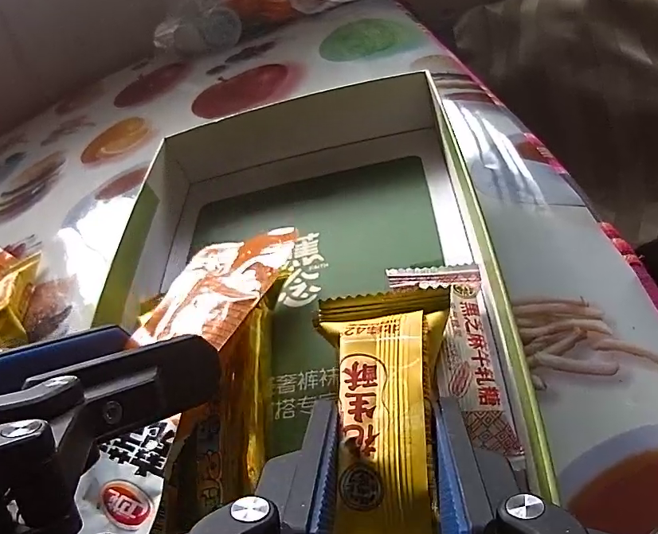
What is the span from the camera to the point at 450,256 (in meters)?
0.188

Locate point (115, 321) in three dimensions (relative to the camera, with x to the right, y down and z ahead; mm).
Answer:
(-87, 21, 186)

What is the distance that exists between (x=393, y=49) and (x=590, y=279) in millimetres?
251

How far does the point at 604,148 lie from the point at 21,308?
0.538 meters

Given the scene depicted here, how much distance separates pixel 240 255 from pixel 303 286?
35 mm

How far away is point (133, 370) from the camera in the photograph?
11.0cm

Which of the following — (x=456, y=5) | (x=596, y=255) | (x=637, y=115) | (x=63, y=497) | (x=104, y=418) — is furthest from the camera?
(x=456, y=5)

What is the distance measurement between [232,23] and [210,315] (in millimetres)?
400

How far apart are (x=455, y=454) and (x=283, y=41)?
420 millimetres

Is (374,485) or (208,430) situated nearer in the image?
(374,485)

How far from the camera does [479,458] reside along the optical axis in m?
0.091

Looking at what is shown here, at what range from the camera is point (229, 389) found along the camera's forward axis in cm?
14.8

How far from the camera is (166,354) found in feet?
0.386

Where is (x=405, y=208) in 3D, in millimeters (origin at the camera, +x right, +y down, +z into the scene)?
(34, -26, 214)

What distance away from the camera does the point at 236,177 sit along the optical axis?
26.6cm

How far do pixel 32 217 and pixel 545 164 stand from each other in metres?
0.367

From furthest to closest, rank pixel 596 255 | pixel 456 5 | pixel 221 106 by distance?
pixel 456 5 > pixel 221 106 > pixel 596 255

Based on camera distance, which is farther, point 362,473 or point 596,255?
point 596,255

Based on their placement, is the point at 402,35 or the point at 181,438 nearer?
the point at 181,438

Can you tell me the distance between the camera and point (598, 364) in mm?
140

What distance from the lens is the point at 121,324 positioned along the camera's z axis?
189 millimetres

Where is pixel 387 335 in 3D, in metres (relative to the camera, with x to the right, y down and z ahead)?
(0.015, 0.017, 0.123)

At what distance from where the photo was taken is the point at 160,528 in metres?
0.114
